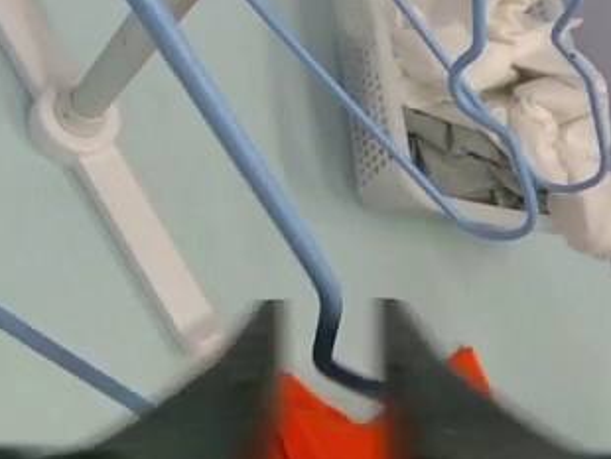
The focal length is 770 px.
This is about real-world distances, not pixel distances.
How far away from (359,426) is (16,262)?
269 mm

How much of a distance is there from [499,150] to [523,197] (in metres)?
0.059

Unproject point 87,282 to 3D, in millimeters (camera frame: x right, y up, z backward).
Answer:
(-146, -36, -524)

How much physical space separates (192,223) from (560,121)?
0.314 m

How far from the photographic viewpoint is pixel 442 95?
0.637 meters

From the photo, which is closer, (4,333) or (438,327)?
(4,333)

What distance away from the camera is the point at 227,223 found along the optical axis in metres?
0.603

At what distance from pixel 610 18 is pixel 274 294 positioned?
0.562 metres

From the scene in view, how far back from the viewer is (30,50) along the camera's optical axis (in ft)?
1.761

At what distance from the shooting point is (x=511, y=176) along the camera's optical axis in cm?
64.5

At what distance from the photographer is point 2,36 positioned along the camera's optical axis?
0.533m

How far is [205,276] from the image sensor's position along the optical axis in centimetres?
57.6

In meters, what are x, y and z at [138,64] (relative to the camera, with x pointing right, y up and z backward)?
(-0.098, 0.097, -0.456)

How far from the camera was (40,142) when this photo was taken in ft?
1.736

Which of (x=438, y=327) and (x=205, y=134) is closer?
(x=205, y=134)

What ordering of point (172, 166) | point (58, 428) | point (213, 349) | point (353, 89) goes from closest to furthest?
point (58, 428) → point (213, 349) → point (172, 166) → point (353, 89)

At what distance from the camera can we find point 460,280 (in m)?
0.729

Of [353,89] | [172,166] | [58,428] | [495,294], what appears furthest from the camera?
[495,294]

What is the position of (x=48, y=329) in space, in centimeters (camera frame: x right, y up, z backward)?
(-16.4, -6.4, -49.9)

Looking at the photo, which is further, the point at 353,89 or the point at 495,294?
the point at 495,294

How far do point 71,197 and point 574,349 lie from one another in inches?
20.96

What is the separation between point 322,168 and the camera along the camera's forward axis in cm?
67.7

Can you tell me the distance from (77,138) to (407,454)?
0.467 m
